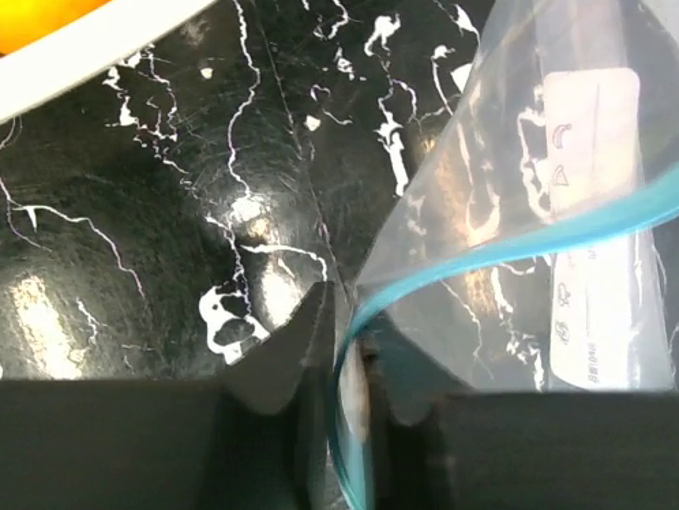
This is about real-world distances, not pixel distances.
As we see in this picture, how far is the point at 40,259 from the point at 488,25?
0.740 ft

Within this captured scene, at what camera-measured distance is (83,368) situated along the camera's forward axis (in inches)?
8.56

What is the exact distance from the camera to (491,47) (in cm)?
25.4

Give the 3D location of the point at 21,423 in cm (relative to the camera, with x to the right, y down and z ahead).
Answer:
(-2.0, 1.1, 3.4)

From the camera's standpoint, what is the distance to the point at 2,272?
20.6 cm

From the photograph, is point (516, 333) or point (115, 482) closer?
point (115, 482)

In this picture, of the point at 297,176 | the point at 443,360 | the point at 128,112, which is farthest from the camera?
the point at 297,176

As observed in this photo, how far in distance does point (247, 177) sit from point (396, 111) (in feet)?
0.25

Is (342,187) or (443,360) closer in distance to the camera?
(443,360)

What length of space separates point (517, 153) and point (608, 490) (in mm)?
252

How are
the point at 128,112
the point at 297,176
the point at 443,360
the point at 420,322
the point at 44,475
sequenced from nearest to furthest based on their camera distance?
the point at 44,475 → the point at 443,360 → the point at 128,112 → the point at 297,176 → the point at 420,322

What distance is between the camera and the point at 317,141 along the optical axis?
0.770 feet

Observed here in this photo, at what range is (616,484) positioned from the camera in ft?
0.10

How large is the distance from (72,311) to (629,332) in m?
0.28

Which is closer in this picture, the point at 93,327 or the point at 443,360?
the point at 443,360

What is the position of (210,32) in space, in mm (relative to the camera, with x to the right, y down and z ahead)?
(-54, -93, 217)

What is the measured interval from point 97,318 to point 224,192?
72 millimetres

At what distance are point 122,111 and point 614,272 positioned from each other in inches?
10.15

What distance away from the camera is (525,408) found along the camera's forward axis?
39 millimetres

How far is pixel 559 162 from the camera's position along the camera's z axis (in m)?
0.27

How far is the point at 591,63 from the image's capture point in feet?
0.88

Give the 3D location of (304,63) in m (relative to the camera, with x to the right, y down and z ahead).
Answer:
(-0.015, -0.084, 0.229)

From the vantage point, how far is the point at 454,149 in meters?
0.25
